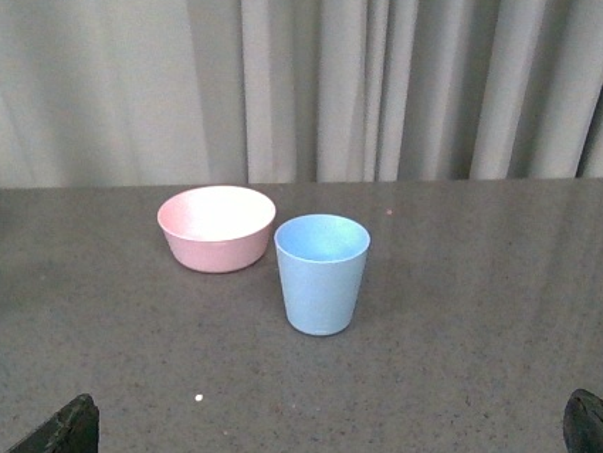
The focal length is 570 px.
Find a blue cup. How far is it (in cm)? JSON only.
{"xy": [322, 274], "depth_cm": 43.2}
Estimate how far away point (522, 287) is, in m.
0.53
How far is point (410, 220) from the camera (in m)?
0.65
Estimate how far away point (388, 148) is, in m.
0.70
